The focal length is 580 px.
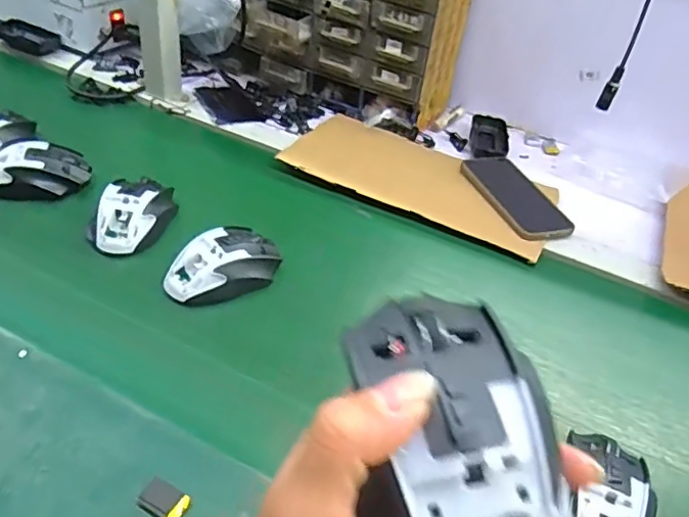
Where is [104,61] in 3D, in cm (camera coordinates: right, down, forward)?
(-37.4, -30.7, 91.2)

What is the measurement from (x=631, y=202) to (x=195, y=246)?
587 mm

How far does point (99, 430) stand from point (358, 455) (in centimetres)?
33.4

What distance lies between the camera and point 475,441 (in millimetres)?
179

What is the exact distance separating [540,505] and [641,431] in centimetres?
39.1

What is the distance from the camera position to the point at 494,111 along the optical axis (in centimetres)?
95.8

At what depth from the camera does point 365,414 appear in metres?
0.169

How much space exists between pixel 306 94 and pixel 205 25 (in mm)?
178

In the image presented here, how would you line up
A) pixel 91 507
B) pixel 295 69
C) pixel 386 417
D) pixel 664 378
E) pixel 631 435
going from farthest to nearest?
pixel 295 69, pixel 664 378, pixel 631 435, pixel 91 507, pixel 386 417

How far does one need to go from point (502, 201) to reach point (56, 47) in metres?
0.731

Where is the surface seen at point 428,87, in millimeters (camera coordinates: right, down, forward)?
(122, -248, 846)

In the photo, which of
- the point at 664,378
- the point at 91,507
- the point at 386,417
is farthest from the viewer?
the point at 664,378

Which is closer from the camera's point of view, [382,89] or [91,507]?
[91,507]

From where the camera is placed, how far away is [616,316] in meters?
0.636

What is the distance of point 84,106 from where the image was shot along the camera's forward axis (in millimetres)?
835

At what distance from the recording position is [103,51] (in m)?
0.927

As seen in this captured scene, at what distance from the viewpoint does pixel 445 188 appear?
2.361 ft

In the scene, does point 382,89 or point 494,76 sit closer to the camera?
point 382,89

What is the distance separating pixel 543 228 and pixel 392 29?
0.327 meters

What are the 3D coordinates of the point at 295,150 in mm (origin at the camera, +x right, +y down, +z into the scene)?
(-62, -138, 750)

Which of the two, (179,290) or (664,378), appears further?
(664,378)

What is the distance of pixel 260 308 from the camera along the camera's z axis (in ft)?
1.862

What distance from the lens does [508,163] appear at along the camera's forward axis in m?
0.802
